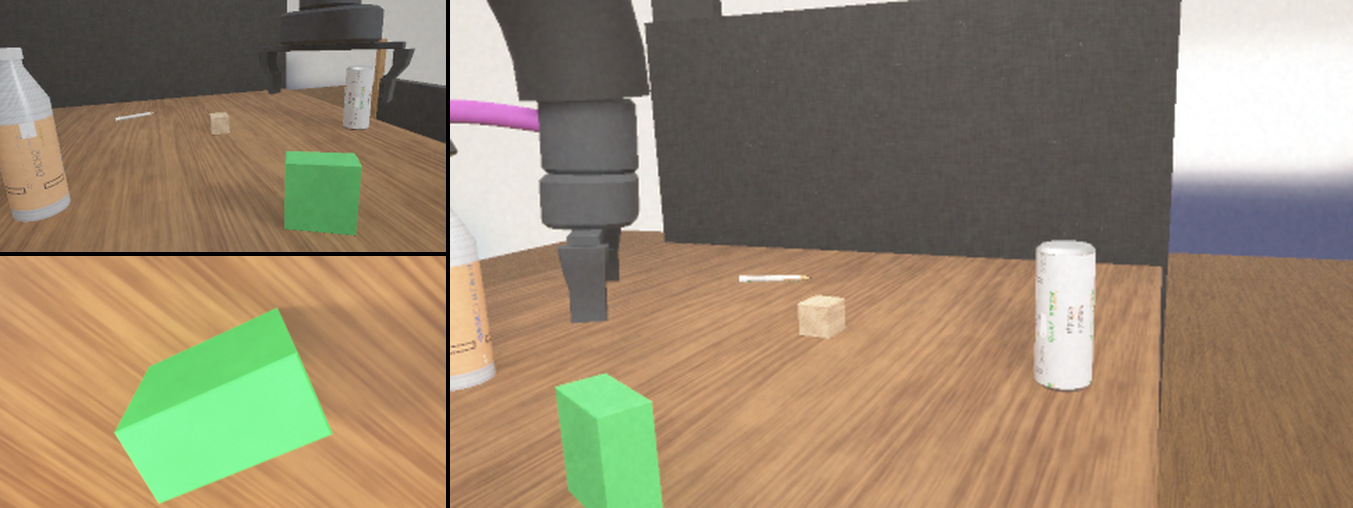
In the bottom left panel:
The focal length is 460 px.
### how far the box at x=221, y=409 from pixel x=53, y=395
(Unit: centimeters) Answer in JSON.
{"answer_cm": 12.5}

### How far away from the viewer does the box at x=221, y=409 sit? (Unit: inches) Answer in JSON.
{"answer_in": 6.5}

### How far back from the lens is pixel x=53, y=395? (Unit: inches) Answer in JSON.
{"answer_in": 9.9}

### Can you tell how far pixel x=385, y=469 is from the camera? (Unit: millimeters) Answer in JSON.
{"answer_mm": 264}

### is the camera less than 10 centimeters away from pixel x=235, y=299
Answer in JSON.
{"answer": false}

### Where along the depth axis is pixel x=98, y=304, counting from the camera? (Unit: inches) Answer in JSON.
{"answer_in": 9.2}

